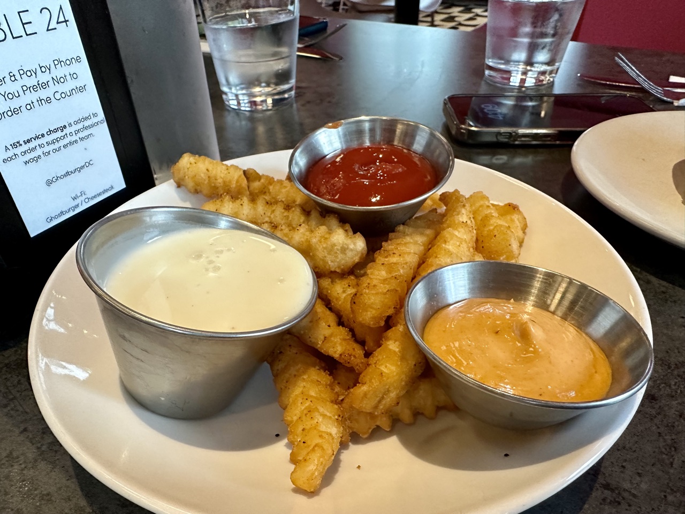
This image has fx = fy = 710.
The smartphone at pixel (533,115) vs the crinkle cut fry at pixel (299,230), which is nearer the lens? The crinkle cut fry
What distance is the spot at (328,148) from the camera at (cm)? Approximately 29 cm
Tell me how far it is between the smartphone at pixel (533,115) and the crinkle cut fry at pixel (299,230). (in cm) Approximately 18 cm
What depth does the camera see the spot at (321,238) at (cm)? Approximately 24 cm
Please report the distance between the lens and the spot at (384,183). (in cm) Approximately 27 cm
How far from the spot at (109,76) is the spot at (384,183) (cm)? Approximately 11 cm
What distance is there between the spot at (328,148) and the spot at (321,238) (cm)? Approximately 7 cm
How far is the spot at (109,76) from where the picture was taken (cm)? Approximately 26 cm
